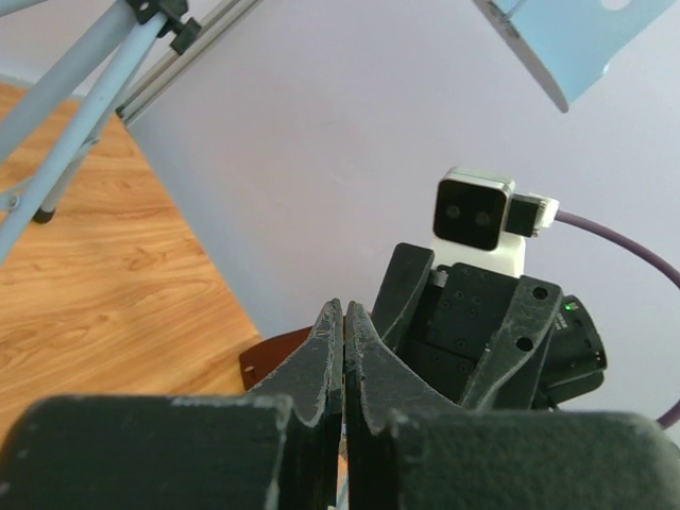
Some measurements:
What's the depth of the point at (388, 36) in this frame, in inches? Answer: 28.1 inches
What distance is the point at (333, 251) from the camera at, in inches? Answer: 30.5 inches
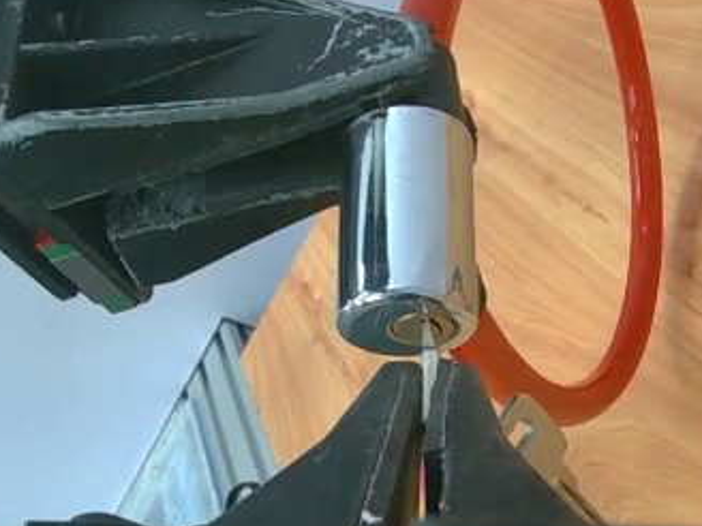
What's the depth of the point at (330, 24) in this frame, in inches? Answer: 7.0 inches
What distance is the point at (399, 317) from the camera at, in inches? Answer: 6.1 inches
